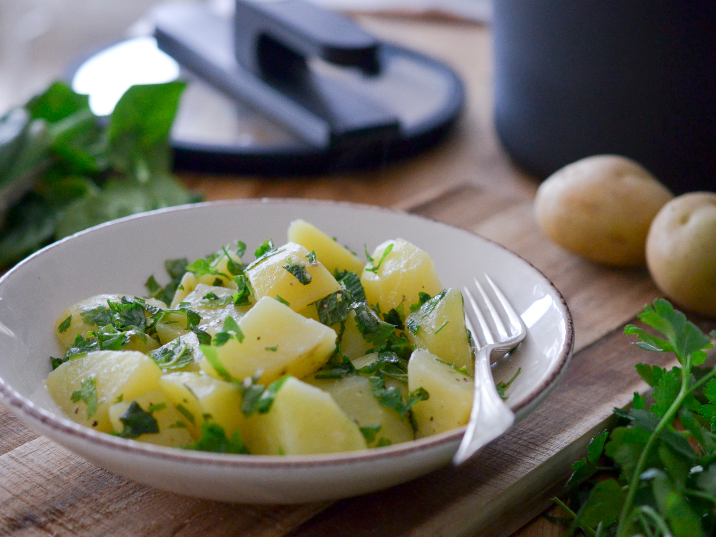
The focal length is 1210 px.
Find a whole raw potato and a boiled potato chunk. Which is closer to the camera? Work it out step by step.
Whole raw potato: at (600, 209), depth ≈ 60.4 cm
Boiled potato chunk: at (273, 344), depth ≈ 41.0 cm
Comparison: 41.0 < 60.4
Closer: boiled potato chunk
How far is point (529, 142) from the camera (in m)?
0.715
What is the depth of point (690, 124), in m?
0.620
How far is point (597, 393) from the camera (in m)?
0.494
